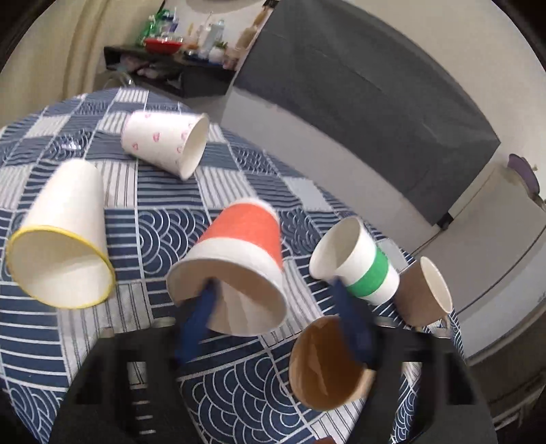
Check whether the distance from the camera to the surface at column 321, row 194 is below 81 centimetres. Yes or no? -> yes
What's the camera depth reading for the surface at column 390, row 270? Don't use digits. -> twenty centimetres
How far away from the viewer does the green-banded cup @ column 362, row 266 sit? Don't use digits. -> eighteen centimetres
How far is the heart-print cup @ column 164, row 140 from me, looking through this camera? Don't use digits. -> seventeen centimetres
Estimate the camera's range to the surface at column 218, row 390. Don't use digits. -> ten centimetres
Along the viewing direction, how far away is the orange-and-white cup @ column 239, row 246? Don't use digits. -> eleven centimetres
